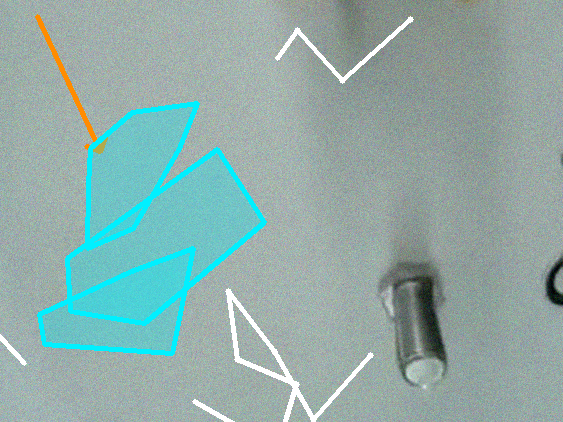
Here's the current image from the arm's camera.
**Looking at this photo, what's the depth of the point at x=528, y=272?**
Estimated at 18.6 centimetres.

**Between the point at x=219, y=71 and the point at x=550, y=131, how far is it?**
It's about 16.1 centimetres.

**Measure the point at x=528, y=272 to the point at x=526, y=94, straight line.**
About 9.3 centimetres apart.

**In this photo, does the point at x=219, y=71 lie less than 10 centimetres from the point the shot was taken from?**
no

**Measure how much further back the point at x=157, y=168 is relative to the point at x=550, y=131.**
5.1 centimetres behind.

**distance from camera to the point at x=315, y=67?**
It's roughly 17.8 centimetres from the lens.

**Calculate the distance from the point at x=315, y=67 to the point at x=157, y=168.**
Somewhere around 9.8 centimetres.

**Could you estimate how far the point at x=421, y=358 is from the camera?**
Depth: 14.1 centimetres.

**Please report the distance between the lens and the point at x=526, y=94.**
It's 15.9 centimetres away.

